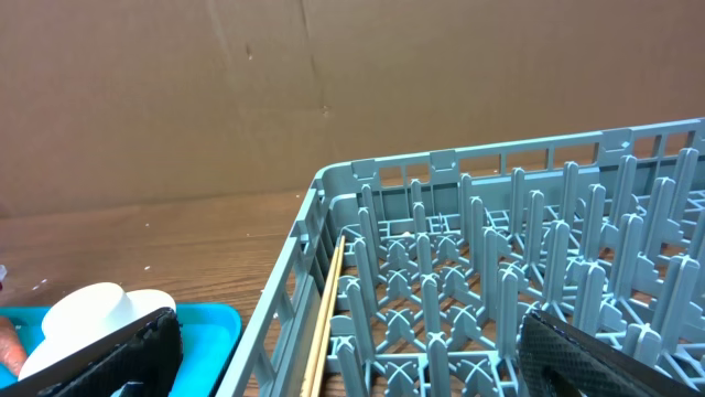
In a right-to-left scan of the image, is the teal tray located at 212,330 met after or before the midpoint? After.
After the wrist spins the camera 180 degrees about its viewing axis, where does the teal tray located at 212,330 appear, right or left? Right.
